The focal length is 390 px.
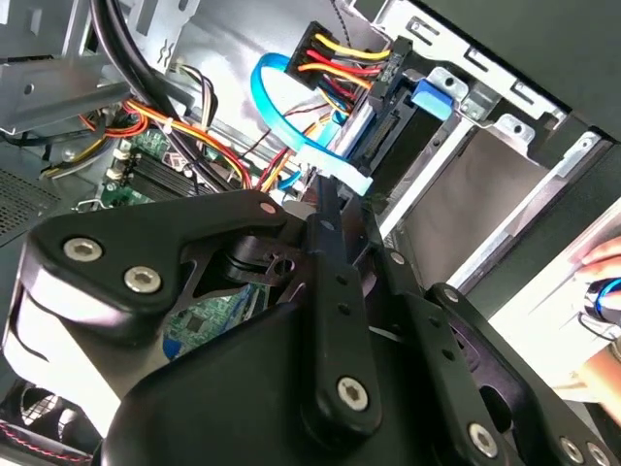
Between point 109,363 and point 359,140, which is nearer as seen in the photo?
point 109,363

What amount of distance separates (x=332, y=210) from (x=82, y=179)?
12.56 inches

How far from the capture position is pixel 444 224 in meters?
0.274

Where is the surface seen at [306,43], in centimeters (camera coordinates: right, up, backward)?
(-0.1, 7.9, -16.1)

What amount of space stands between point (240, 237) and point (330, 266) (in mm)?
25

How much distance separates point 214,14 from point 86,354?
29.6 cm

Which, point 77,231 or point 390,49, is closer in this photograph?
point 77,231

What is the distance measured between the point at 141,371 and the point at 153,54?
24.5 centimetres

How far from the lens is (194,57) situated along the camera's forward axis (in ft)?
1.009

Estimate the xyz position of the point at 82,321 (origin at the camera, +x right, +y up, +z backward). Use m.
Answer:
(-0.040, -0.016, -0.067)

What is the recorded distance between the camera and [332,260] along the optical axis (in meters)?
0.098

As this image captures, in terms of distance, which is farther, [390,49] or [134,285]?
[390,49]

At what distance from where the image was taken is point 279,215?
0.366ft

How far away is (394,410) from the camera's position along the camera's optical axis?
7.2 centimetres

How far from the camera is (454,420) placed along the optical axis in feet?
0.216

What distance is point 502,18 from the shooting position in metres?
0.129

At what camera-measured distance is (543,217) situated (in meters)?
0.161

